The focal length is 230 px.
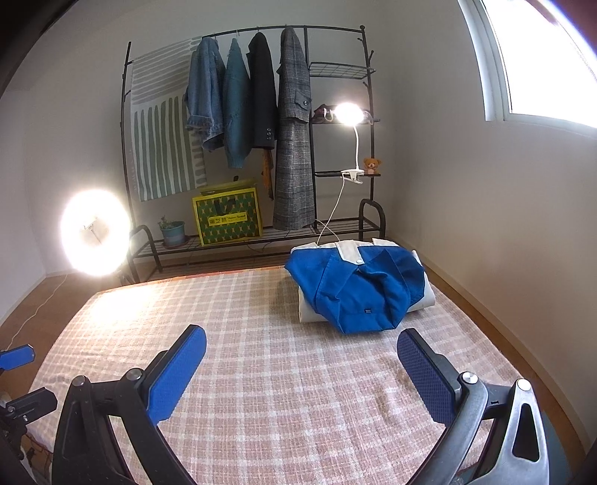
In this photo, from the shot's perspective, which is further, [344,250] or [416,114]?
[416,114]

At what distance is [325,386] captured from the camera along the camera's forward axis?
1.037 ft

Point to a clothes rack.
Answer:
[312, 149]

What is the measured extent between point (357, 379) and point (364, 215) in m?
1.407

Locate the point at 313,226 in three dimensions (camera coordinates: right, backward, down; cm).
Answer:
(7.4, -135.9, -19.6)

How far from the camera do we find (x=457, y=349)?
34.5 cm

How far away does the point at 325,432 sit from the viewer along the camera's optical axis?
24.0 cm

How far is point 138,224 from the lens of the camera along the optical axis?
3.915 feet

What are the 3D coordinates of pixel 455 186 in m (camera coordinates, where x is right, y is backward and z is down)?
(0.863, -1.026, -0.408)

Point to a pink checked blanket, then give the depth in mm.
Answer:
(261, 373), 332 mm

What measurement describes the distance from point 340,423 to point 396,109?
74.50 inches

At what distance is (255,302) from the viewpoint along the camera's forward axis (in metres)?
0.519

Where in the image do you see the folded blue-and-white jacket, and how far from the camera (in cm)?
(358, 289), 47.7 cm

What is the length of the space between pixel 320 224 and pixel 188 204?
80.8cm

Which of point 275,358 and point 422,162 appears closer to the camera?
point 275,358

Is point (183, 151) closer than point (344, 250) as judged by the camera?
No

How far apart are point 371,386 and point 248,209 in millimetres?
1020

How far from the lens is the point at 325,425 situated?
0.252 meters

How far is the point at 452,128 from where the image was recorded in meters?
0.914

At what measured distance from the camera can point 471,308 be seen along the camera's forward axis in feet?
3.122
